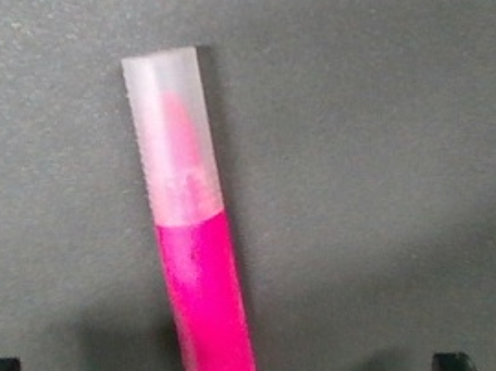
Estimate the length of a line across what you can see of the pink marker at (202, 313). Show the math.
Actual size ≈ 1.5 cm
Edges: (174, 319), (241, 306)
Apparent size = √((241 - 174)² + (319 - 306)²) = 68 px
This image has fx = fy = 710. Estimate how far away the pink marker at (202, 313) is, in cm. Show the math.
Depth = focal length × actual size / apparent size = 710 × 1.5 / 68 = 15.7 cm
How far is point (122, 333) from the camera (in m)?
0.17
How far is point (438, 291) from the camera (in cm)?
16.6
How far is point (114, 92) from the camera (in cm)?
15.8
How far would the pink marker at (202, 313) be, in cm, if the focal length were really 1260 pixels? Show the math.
Depth = focal length × actual size / apparent size = 1260 × 1.5 / 68 = 27.8 cm
